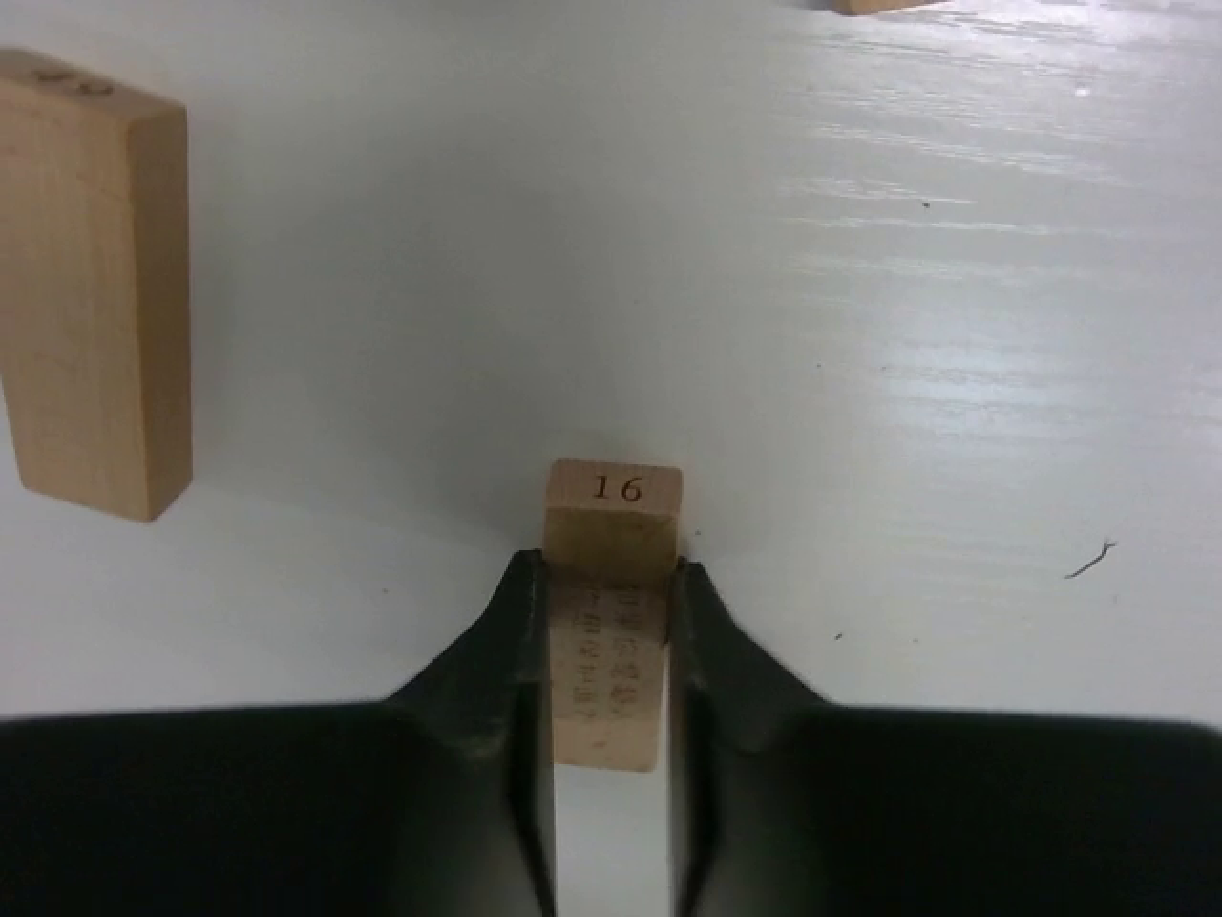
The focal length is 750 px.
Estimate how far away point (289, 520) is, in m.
0.154
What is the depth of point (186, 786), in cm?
3.2
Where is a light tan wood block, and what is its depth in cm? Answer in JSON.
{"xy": [96, 285], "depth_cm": 11.4}
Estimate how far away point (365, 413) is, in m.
0.138
